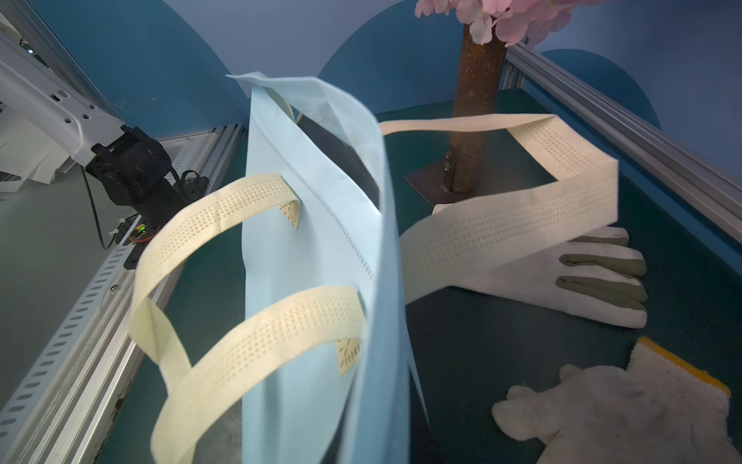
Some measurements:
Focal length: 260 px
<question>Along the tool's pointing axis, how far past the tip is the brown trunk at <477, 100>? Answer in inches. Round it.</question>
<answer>About 11 inches</answer>
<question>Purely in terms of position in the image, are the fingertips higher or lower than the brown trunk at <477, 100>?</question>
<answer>Lower</answer>
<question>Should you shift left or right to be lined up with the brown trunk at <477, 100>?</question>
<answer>Right</answer>
